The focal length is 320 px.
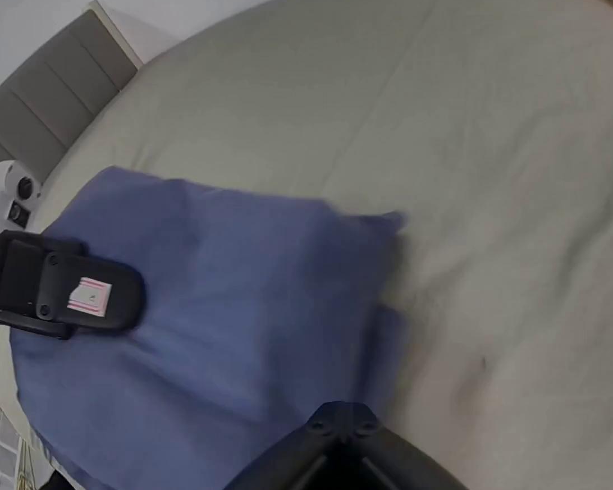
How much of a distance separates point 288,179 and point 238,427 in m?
0.19

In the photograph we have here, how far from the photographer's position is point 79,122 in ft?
2.94

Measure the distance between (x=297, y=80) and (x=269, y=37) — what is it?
264 millimetres

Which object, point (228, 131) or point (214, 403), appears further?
point (228, 131)

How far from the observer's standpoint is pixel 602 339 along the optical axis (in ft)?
0.35

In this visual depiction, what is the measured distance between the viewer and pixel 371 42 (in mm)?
355

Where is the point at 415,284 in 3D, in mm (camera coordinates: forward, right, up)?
(167, 59, -22)

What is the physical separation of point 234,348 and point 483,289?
128mm

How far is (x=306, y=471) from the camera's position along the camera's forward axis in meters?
0.07

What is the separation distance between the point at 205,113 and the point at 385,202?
322 mm

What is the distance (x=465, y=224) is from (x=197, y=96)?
465 millimetres

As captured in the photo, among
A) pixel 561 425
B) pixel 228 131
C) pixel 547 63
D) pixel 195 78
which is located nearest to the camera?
pixel 561 425

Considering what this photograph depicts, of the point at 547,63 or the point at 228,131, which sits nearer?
the point at 547,63

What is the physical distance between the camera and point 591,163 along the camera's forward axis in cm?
15.8

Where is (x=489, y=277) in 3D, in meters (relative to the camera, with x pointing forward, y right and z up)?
(0.152, 0.098, -0.016)

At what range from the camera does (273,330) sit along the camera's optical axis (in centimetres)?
13.0

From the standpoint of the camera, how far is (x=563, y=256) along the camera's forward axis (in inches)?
5.46

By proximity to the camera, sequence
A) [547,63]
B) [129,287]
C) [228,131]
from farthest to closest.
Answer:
[228,131], [547,63], [129,287]

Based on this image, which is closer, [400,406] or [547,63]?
[400,406]

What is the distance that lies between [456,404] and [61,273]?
210mm

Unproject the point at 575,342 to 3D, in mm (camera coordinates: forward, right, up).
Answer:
(115, 133, -46)

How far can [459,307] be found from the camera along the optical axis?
5.93 inches

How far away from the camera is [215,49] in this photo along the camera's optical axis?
2.104 ft
